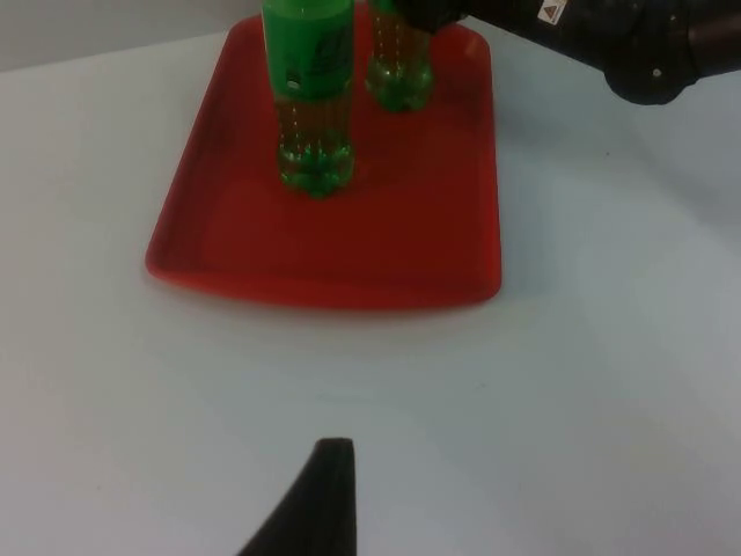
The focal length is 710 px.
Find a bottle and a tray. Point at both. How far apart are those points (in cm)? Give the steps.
Bottle: pixel (307, 31), depth ≈ 45.1 cm
Tray: pixel (408, 240), depth ≈ 54.0 cm
Difference in the image plane ≈ 14.2 cm
Depth difference = 54.0 - 45.1 = 8.9 cm
Distance = sqrt(difference in the image plane^2 + depth difference^2) = sqrt(14.2^2 + 8.9^2) = 16.8 cm
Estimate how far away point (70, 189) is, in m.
0.569
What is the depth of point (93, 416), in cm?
43.9
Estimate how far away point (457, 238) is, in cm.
54.3
